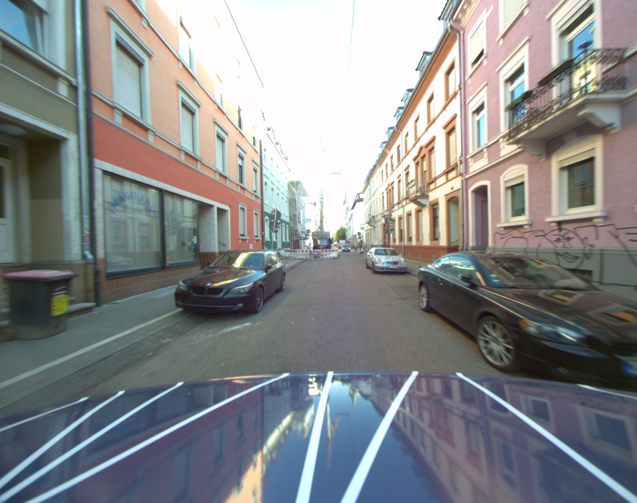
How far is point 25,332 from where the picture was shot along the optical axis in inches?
163

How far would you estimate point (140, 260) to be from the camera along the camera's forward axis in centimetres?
798

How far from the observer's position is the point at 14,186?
18.4ft

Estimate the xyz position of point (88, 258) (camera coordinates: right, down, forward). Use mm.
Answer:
(-5286, 166, 6084)

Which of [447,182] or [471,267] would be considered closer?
[471,267]

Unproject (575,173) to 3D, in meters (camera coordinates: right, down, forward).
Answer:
(6.98, -2.11, 6.36)

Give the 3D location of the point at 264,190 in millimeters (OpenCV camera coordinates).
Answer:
(-4392, -5046, 20862)

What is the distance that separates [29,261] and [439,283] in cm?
867

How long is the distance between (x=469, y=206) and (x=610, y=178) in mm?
5805

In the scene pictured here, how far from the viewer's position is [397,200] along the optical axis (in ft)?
78.3

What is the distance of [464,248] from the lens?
11.4m

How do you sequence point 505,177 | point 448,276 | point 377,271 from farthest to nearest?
point 377,271
point 505,177
point 448,276

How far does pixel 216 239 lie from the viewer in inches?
510

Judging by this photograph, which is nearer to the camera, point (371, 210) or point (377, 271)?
point (377, 271)

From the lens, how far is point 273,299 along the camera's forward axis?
8.23 meters

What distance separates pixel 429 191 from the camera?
1547cm

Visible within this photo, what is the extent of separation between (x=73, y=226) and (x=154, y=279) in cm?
286

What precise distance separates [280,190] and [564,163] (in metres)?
23.4

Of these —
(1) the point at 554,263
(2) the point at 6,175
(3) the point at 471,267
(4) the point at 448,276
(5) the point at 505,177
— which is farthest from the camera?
(5) the point at 505,177

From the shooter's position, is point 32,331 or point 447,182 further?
point 447,182

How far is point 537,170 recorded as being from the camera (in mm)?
7015

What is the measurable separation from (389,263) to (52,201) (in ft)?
38.3

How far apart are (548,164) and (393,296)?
5.77m
